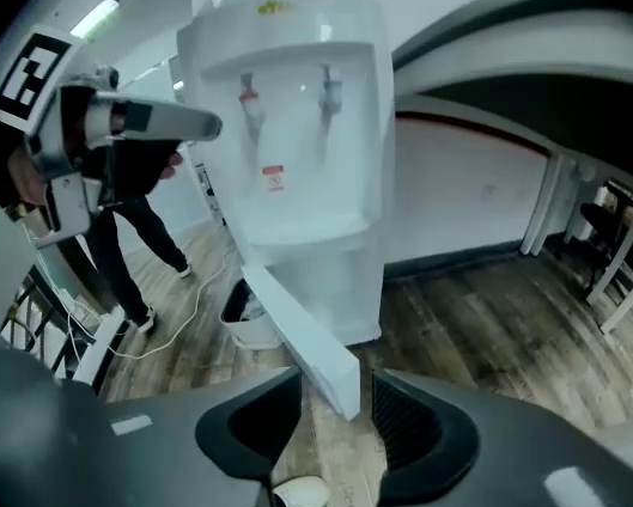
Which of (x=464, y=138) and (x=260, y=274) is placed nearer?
(x=260, y=274)

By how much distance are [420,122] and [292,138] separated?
1.608 ft

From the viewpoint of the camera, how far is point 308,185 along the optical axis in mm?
302

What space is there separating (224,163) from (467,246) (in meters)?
0.972

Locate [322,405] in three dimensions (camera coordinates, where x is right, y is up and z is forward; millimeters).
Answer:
(7, -433, 410)

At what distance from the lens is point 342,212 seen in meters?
0.331

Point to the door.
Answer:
(303, 342)

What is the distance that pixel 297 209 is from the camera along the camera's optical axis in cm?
32.1

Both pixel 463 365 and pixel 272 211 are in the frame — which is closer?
pixel 272 211

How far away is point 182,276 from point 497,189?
6.235 ft

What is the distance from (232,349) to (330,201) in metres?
0.656

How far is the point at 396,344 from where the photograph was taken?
513 millimetres

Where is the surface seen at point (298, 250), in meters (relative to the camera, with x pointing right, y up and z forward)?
(-0.032, 0.005, 0.320)

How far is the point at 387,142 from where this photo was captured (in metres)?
0.246

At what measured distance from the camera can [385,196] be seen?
11.59 inches

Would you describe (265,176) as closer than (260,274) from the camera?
Yes

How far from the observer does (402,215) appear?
0.619 meters

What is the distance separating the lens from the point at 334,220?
1.083ft

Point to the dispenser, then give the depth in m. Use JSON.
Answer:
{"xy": [300, 123], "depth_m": 0.250}
